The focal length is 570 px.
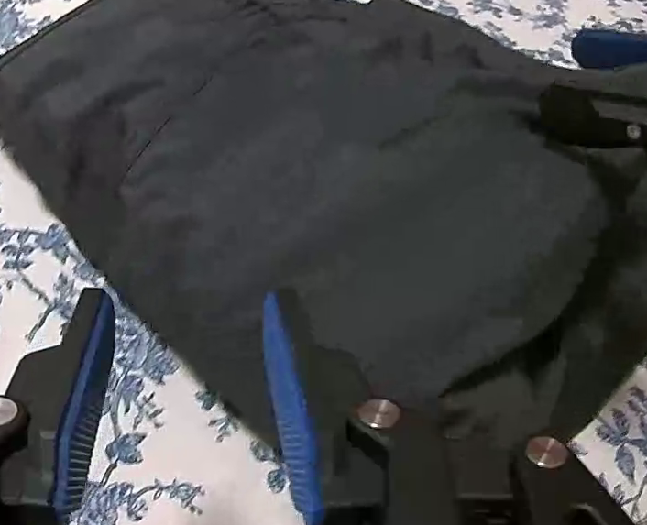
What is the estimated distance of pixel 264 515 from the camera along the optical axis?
7.45 inches

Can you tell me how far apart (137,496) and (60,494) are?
0.132 m

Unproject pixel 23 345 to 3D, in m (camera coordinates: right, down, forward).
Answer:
(-0.123, 0.039, 0.212)

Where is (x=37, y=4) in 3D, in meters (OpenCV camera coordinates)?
(-0.227, -0.208, 0.381)

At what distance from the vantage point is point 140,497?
18.4 centimetres

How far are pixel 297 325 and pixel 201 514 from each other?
11.7cm

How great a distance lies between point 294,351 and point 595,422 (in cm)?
19.4

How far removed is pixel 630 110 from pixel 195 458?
18.7cm

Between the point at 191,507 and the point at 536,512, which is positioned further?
the point at 191,507

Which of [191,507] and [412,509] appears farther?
[191,507]

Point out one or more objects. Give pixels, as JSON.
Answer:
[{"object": "dark grey garment", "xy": [296, 148]}]

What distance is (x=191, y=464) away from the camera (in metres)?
0.196

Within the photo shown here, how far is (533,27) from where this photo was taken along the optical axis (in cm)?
46.1

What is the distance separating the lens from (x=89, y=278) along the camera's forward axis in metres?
0.240

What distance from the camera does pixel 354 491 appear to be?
7.4cm

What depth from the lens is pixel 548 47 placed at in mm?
442

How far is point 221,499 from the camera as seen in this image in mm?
190
